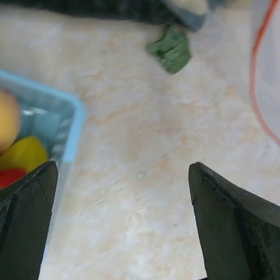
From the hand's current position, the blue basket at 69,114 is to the left.
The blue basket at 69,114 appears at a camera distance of 31 cm.
